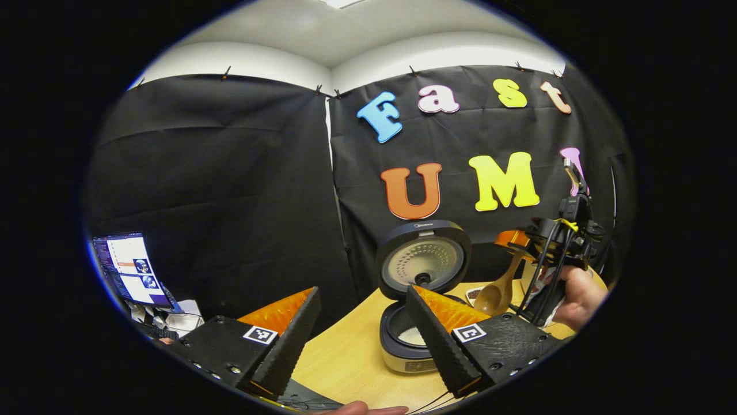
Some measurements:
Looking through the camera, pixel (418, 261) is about 39.8 cm away.
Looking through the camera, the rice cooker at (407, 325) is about 39.2 cm away.
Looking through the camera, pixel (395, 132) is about 96.7 cm away.
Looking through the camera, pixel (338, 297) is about 101.4 cm away.
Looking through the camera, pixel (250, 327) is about 6.4 cm away.
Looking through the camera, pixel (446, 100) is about 79.1 cm away.
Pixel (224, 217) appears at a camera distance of 60.8 cm.
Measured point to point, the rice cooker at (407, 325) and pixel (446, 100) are 116.2 cm apart.
